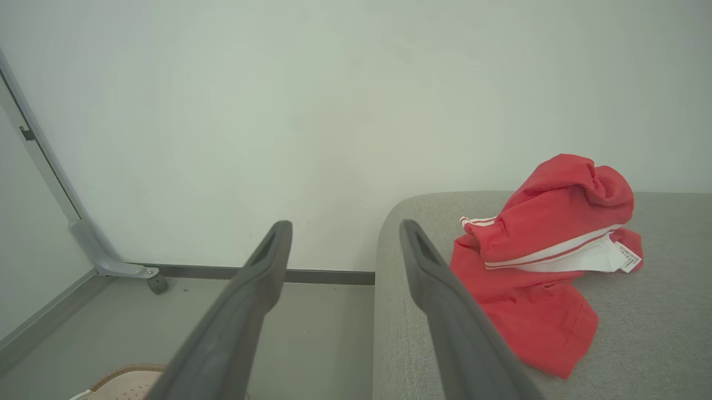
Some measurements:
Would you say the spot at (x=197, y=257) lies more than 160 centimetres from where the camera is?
No.
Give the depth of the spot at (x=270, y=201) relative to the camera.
Approximately 69.1 centimetres.
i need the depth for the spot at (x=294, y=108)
Approximately 56.3 centimetres.
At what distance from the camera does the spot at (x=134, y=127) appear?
Approximately 62.4 centimetres.
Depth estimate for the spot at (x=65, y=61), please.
Approximately 55.8 centimetres.
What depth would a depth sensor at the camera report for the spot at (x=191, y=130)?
Approximately 61.4 centimetres.
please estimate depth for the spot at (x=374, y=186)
Approximately 63.6 centimetres.
